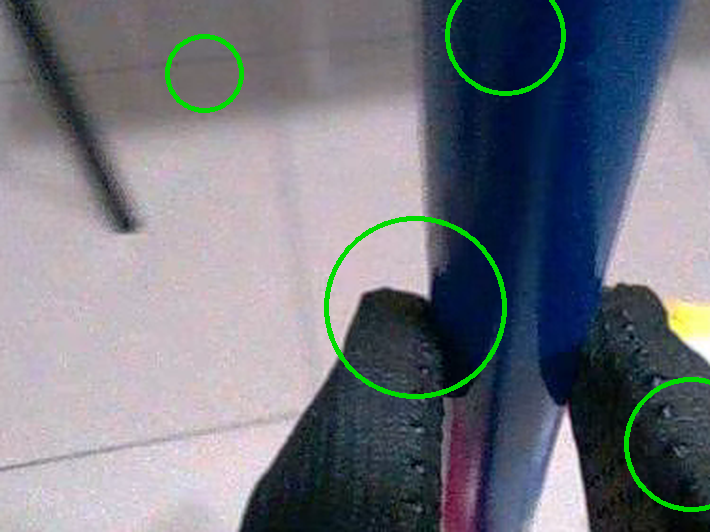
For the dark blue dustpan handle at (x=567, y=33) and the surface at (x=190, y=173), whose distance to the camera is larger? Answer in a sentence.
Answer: In this photo, of the dark blue dustpan handle at (x=567, y=33) and the surface at (x=190, y=173), the more distant one is the surface at (x=190, y=173).
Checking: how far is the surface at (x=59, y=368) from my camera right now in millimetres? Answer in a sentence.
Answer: The camera sees the surface at (x=59, y=368) at a depth of 825 millimetres.
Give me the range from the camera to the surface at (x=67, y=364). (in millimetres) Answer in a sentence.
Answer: The surface at (x=67, y=364) sits 828 millimetres from the camera.
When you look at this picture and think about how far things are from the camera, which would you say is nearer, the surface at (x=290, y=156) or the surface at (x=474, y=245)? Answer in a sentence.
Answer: Comparing the surface at (x=290, y=156) with the surface at (x=474, y=245), the nearer to the camera is the surface at (x=474, y=245).
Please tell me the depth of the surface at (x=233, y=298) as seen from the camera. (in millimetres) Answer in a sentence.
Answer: The surface at (x=233, y=298) has a depth from the camera of 864 millimetres.
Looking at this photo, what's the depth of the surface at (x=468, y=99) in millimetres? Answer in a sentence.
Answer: The distance from the camera to the surface at (x=468, y=99) is 62 millimetres.
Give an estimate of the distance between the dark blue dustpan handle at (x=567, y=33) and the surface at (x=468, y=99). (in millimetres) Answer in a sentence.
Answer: The real-world distance between the dark blue dustpan handle at (x=567, y=33) and the surface at (x=468, y=99) is approximately 10 millimetres.
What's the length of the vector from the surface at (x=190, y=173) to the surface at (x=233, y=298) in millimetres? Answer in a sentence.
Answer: As the crow flies, the surface at (x=190, y=173) to the surface at (x=233, y=298) is 183 millimetres.
